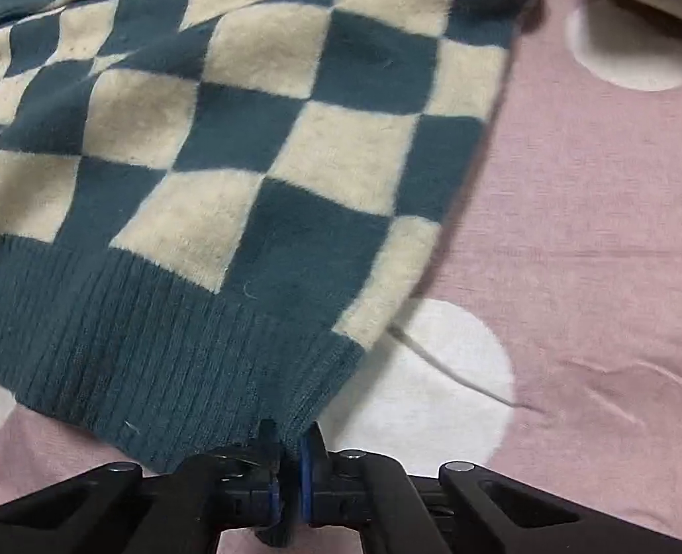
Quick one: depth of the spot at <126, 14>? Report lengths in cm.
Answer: That's 23.8 centimeters.
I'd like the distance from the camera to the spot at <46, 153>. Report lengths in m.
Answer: Close to 0.194 meters.
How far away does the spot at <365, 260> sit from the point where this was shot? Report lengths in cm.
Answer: It's 16.9 centimeters away.
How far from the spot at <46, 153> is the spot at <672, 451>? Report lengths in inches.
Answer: 11.0 inches
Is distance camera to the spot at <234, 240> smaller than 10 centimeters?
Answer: No
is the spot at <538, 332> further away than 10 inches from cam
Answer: No
